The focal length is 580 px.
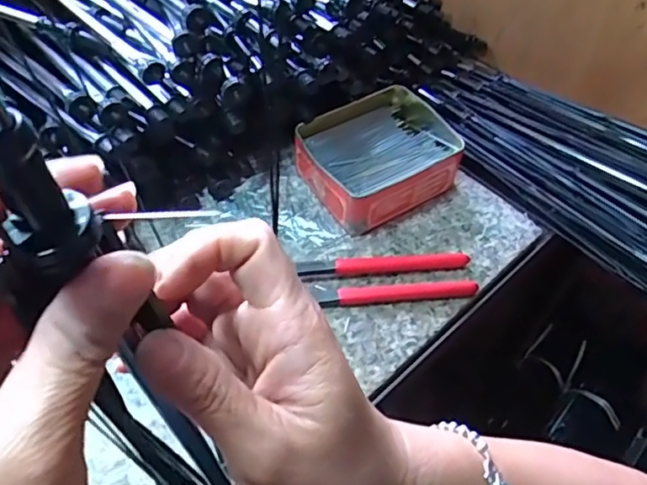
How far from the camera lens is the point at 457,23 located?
25.87 inches

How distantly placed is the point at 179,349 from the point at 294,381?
0.039m

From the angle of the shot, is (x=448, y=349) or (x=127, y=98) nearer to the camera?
(x=127, y=98)

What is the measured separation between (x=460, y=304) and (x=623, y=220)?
0.157 m

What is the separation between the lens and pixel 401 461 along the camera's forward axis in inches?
8.84

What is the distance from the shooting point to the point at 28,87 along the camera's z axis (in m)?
0.470

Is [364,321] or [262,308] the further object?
[364,321]

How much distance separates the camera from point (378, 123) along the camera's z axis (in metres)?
0.523

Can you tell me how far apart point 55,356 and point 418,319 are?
32.7 centimetres

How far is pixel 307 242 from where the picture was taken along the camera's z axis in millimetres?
474

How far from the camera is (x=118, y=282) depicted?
0.145 meters

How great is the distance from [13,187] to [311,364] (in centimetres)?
10.8

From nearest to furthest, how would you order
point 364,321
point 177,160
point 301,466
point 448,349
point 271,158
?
point 301,466
point 364,321
point 177,160
point 271,158
point 448,349

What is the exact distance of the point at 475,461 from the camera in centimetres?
25.3

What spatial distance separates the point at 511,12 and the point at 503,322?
0.574 metres

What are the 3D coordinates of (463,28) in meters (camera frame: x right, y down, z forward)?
(0.162, -0.248, 0.654)

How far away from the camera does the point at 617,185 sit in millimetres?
492

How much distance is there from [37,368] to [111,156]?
0.902ft

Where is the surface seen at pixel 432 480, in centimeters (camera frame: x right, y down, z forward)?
(4.3, 9.2, 23.1)

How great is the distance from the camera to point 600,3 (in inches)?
20.30

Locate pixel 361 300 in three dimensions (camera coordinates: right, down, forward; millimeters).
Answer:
(28, 43, 436)

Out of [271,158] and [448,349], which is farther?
[448,349]

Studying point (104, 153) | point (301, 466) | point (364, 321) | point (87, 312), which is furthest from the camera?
point (364, 321)
